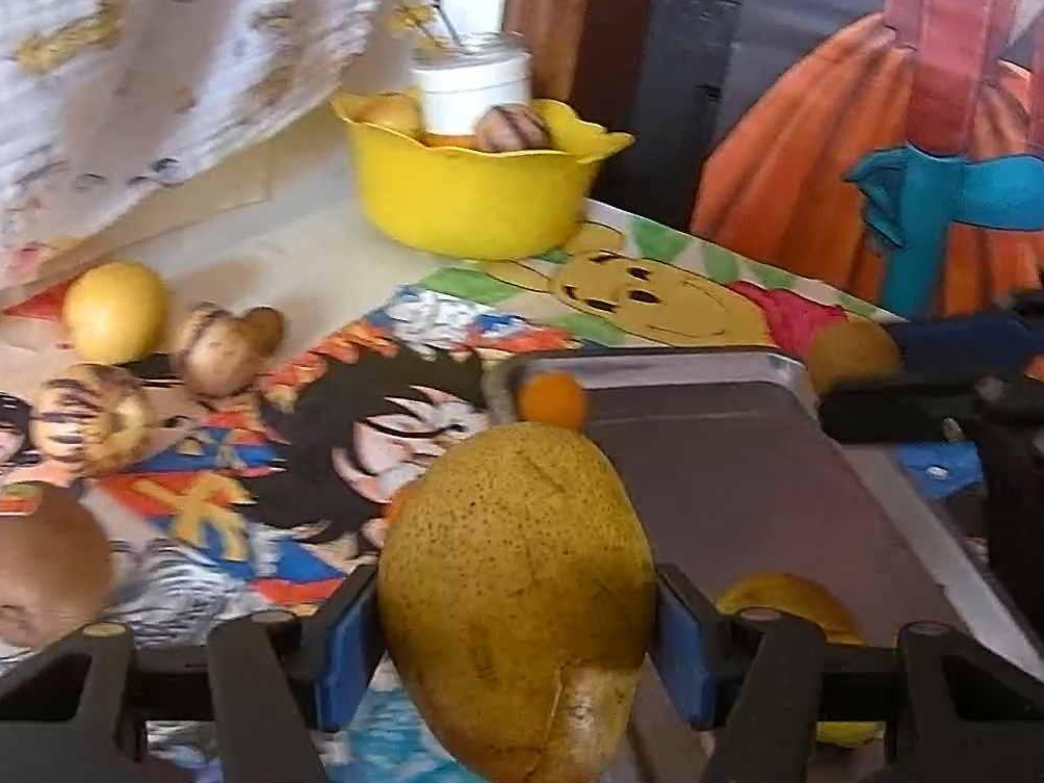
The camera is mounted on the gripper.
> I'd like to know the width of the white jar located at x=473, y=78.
around 80 mm
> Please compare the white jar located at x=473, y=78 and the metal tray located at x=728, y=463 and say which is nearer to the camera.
the metal tray
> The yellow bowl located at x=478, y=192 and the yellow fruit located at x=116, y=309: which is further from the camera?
the yellow bowl
